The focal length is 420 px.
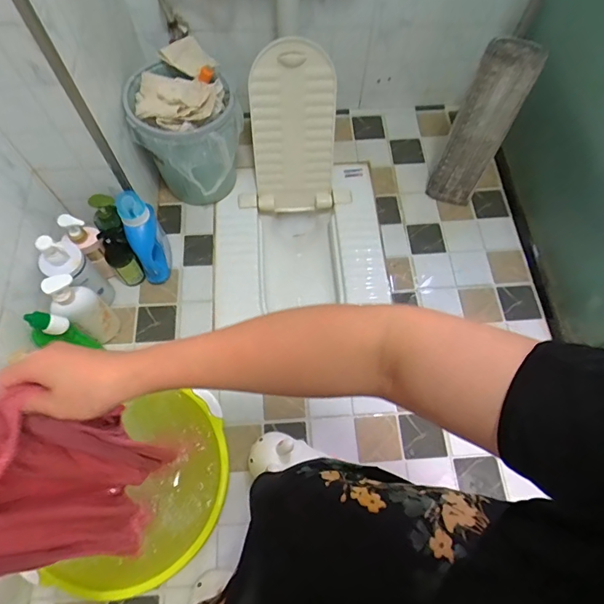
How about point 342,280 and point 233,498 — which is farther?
point 342,280

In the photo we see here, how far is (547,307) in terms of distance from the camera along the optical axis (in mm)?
1022

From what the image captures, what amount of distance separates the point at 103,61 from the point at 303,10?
543 mm

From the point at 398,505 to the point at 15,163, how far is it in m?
0.907

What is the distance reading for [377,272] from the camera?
1113 mm

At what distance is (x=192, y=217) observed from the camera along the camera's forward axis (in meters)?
1.153

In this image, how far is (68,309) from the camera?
0.836m

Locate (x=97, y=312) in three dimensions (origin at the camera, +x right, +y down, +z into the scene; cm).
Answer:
(-43.3, 2.3, 88.7)

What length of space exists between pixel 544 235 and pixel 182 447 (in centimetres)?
95.5

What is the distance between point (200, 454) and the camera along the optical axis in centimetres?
77.1

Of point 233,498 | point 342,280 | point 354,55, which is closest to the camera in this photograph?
point 233,498

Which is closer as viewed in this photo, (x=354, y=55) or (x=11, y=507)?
(x=11, y=507)

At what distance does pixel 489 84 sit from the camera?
1.022 meters

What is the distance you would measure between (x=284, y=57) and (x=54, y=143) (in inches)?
21.16

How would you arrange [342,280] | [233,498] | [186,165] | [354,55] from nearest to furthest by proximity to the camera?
[233,498], [186,165], [342,280], [354,55]

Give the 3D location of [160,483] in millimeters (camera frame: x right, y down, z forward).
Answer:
(-252, 325, 748)

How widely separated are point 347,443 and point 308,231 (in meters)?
0.638

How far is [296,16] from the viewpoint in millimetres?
1011

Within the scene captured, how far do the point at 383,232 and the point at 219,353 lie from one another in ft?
2.950

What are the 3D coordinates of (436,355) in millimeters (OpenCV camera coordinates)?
(91, 36, 284)

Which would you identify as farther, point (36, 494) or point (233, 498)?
point (233, 498)

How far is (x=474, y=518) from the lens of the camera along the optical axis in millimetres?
462

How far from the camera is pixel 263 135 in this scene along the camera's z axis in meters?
1.099
